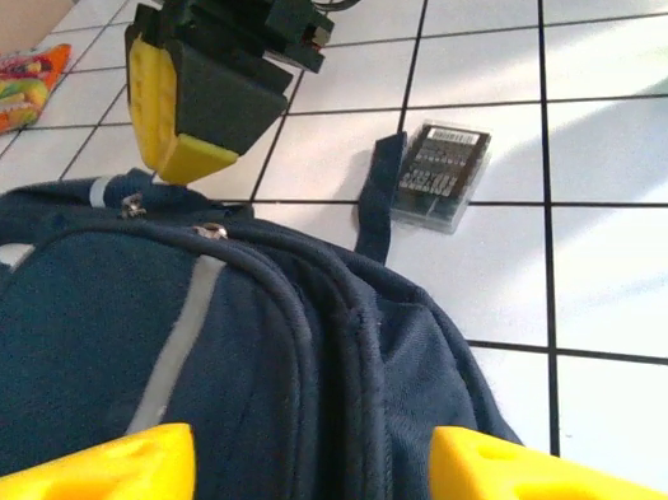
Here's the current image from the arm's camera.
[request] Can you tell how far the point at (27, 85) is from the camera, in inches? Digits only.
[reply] 20.4
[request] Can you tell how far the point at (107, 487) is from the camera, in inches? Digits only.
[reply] 2.7
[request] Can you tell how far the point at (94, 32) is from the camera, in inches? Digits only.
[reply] 24.7
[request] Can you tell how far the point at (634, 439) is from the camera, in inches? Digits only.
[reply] 8.9
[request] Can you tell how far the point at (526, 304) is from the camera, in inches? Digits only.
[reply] 10.9
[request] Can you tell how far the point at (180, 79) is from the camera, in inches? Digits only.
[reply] 8.1
